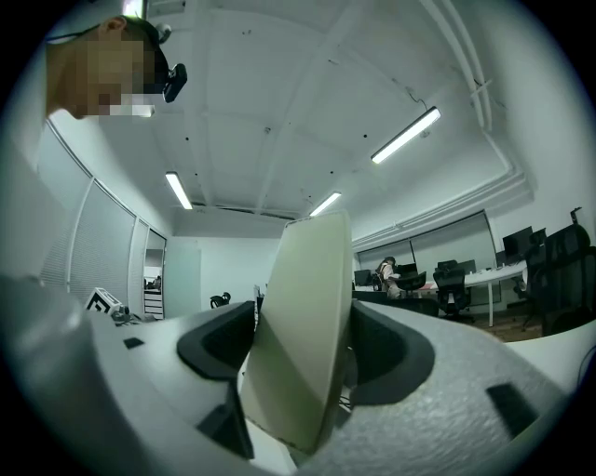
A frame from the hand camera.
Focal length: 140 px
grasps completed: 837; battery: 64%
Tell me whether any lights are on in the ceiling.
Yes, several long ceiling lights are on.
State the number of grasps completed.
837 grasps have been completed.
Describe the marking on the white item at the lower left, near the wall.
It has a bold black-and-white square pattern, like a printed marker.
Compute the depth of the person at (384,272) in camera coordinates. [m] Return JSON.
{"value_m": 2.31}
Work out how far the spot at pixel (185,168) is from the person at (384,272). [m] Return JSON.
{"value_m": 4.70}
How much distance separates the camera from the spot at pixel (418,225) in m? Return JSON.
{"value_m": 2.39}
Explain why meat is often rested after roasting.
Resting lets the juices settle back through the meat, so less runs out when it is carved.
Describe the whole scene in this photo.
A wide fisheye view shows a gripper with dark jaws holding a pale, flat object upright in an office. Someone wearing a dark cap with a device on it leans in at the upper left, and another person is near the desks and black chairs on the right. The room has white walls and a white ceiling with long, bright light fixtures.
